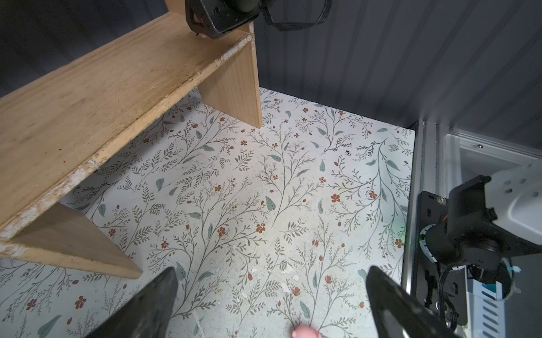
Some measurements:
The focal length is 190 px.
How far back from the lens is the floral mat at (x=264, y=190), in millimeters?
around 408 millimeters
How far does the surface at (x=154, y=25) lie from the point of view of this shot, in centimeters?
around 35.4 centimeters
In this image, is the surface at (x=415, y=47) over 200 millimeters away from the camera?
yes
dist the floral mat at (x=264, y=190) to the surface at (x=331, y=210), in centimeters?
around 14.3 centimeters
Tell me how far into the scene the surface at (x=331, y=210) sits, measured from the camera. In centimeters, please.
around 38.0 centimeters
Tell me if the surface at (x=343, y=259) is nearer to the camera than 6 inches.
no
